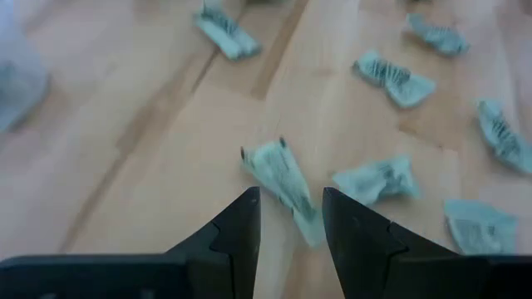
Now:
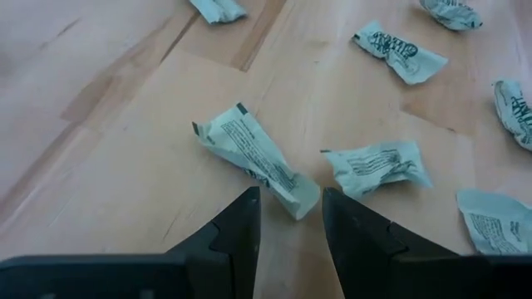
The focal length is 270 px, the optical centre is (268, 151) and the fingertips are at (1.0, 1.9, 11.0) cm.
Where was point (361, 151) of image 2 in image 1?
[363, 170]
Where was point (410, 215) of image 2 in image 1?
[403, 222]
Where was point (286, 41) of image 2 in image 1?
[295, 71]
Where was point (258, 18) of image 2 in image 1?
[271, 51]
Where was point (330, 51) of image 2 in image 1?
[333, 79]
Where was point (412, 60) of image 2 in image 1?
[405, 85]
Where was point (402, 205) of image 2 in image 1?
[396, 214]
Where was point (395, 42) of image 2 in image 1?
[390, 69]
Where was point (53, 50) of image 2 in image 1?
[101, 87]
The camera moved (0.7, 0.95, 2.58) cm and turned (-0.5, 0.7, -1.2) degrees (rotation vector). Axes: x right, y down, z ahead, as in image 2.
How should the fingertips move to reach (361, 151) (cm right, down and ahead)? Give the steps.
Match in image 1: (363, 170)
Lens distortion: small
Without the rotation = (363, 170) rotated by (0.5, -0.7, 1.2) degrees = (359, 169)
Parallax in y = 169 − 151 = 18 px
Pixels from centre = 169 − 151 = 18 px
Depth = (focal length × move down − pixels from centre × move ahead) / parallax = (270 × 0.95 − 18 × 2.58) / 18 = (256.5 − 46.44) / 18 = 210.06 / 18 = 11.7 cm
Right of the camera = (x − centre x) × depth / focal length = (361 − 268) × 11.7 / 270 = 4.0 cm
Down from the camera = (y − centre y) × depth / focal length = (151 − 151) × 11.7 / 270 = 0.0 cm
Offset = (right, down, depth) − fingertips = (4.0, 0.0, 11.7) − (1.0, 1.9, 11.0) = (3.0, -1.9, 0.7) cm
Is that point where the fingertips would close? maybe
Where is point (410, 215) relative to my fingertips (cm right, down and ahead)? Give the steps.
Match in image 1: (403, 222)
Lens distortion: small
Without the rotation = (403, 222) rotated by (0.5, -0.7, 1.2) degrees = (397, 222)
Parallax in x = 397 − 410 = -13 px
Pixels from centre = 397 − 268 = 129 px
Depth = (focal length × move right − pixels from centre × move ahead) / parallax = (270 × 0.7 − 129 × 2.58) / (-13) = (189 − 332.82) / (-13) = -143.82 / (-13) = 11.1 cm
Right of the camera = (x − centre x) × depth / focal length = (410 − 268) × 11.1 / 270 = 5.8 cm
Down from the camera = (y − centre y) × depth / focal length = (215 − 151) × 11.1 / 270 = 2.6 cm
Offset = (right, down, depth) − fingertips = (5.8, 2.6, 11.1) − (1.0, 1.9, 11.0) = (4.8, 0.7, 0.1) cm
Is that point where the fingertips would close? maybe
